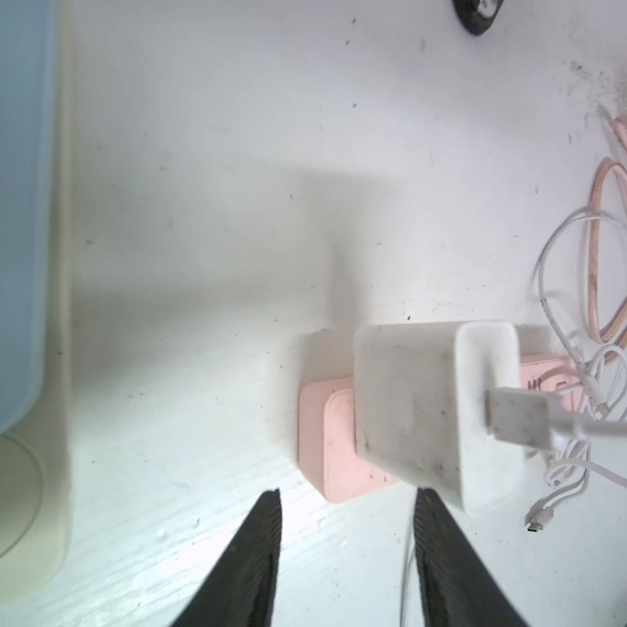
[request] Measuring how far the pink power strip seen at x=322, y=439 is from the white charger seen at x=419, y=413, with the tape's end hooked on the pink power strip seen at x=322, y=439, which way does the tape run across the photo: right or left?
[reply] right
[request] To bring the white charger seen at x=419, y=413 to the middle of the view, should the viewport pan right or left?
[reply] right
